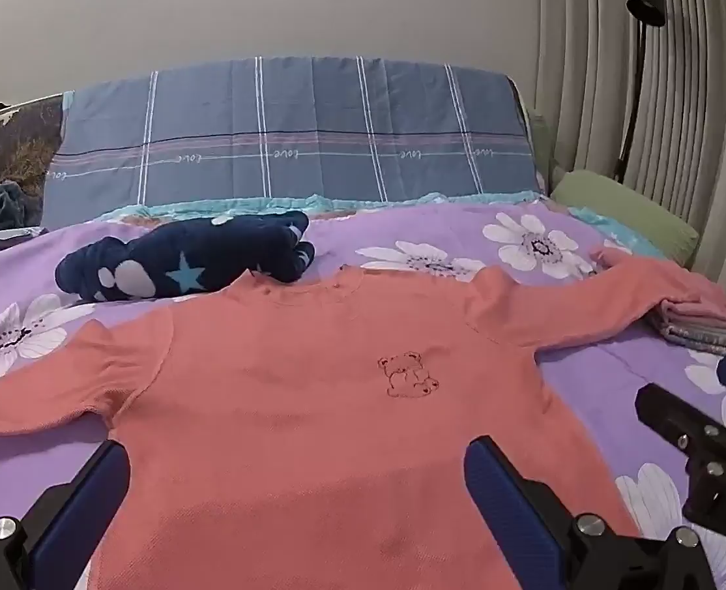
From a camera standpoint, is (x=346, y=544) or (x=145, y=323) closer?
(x=346, y=544)

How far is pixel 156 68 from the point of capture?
104.2cm

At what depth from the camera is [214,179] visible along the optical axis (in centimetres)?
92.4

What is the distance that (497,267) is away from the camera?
0.49 m

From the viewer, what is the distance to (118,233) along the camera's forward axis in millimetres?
675

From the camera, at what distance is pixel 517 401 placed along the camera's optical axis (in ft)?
1.07

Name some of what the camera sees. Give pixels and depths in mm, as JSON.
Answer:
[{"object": "blue plaid pillow cover", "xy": [292, 139], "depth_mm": 1016}, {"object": "salmon-pink long-sleeved shirt", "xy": [305, 426], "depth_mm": 293}]

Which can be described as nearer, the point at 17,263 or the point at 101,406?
the point at 101,406

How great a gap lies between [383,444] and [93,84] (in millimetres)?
1282

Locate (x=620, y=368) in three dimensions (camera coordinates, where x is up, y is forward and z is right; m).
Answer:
(-0.071, 0.366, 0.283)

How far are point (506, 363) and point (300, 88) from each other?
99.3 centimetres

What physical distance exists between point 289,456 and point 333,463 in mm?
32

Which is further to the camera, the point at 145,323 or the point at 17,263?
the point at 17,263

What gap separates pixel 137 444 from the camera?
0.25 metres

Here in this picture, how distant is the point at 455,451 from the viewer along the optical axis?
28.1 cm

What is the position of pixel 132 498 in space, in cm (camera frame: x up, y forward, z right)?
(-13.6, 21.1, -15.1)

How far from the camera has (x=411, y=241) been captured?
27.34 inches

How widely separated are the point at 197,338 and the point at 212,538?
0.21 m
